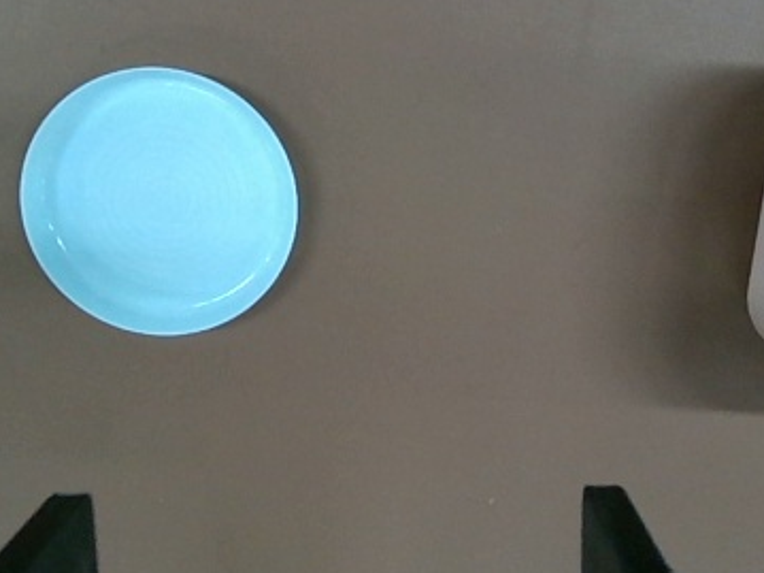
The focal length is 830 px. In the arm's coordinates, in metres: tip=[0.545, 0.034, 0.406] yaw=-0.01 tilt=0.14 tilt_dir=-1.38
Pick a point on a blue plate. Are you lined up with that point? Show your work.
Blue plate: at (160, 201)
Spot straight below the gripper: (363, 149)
Error right in the image ~ -0.141 m
Error up in the image ~ -0.032 m
Image right, in the arm's axes = (cos(yaw), sin(yaw)) = (cos(-0.01), sin(-0.01)) = (1.000, -0.010)
Image up, in the arm's axes = (-sin(yaw), cos(yaw)) = (0.010, 1.000)
Move = error right * image right + error up * image up = -0.141 * (1.000, -0.010) + (-0.032) * (0.010, 1.000) = (-0.141, -0.031) m
Target = tip + move = (0.545, 0.034) + (-0.141, -0.031) = (0.404, 0.003) m
Length of the move = sqrt((-0.141)**2 + (-0.031)**2) = 0.144 m
Lined up (within 0.02 m)? 0.144 >= 0.02, so no
